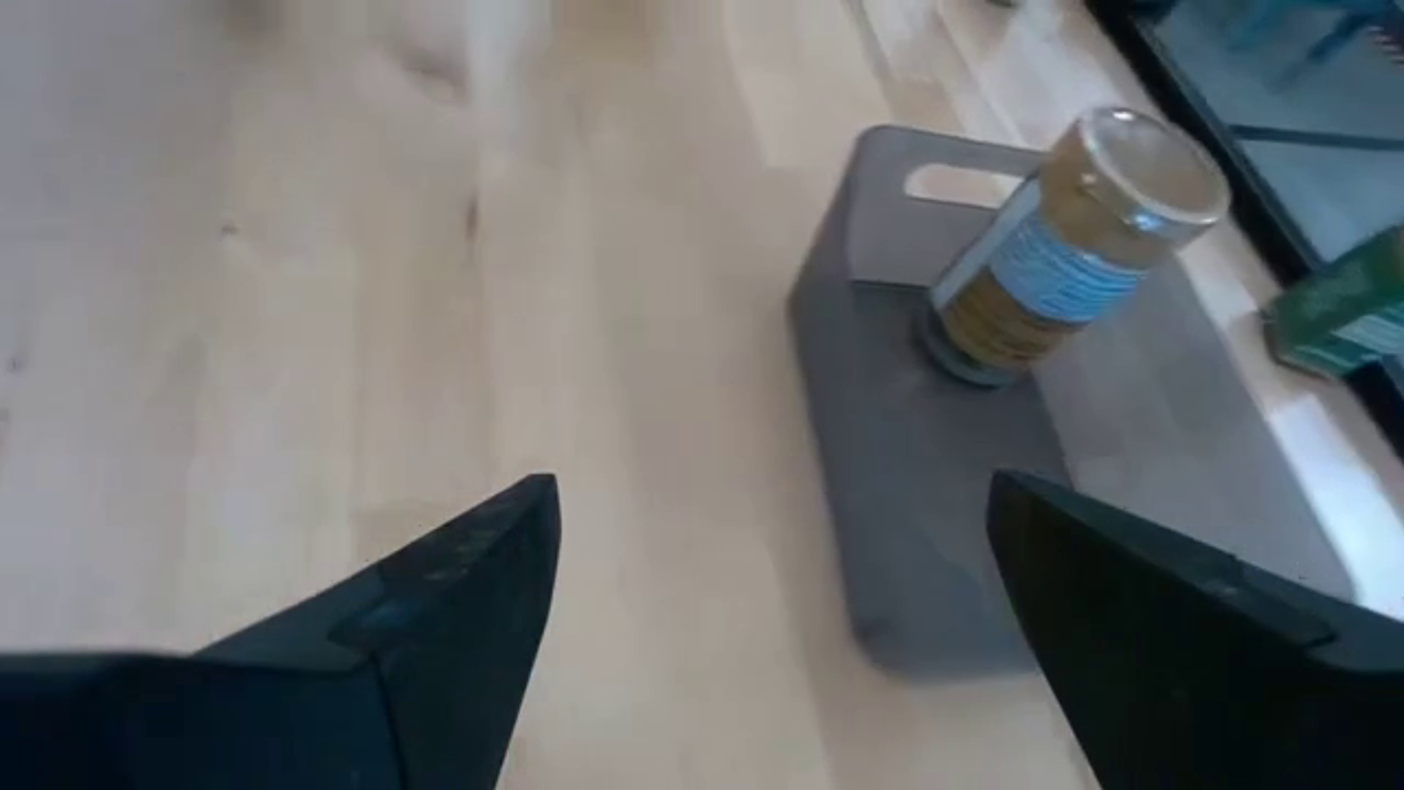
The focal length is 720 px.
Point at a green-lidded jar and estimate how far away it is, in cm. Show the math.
Pixel: (1332, 321)
Endpoints: (1329, 268), (1364, 363)
Span in the image = sqrt((1364 - 1329)^2 + (363 - 268)^2) = 101 px
Real span ≈ 5.5 cm
Depth = focal length * real span / span in the image = 720 * 5.5 / 101 = 39.2 cm
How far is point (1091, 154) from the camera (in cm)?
23.8
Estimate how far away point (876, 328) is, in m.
0.33
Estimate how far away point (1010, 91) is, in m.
0.47
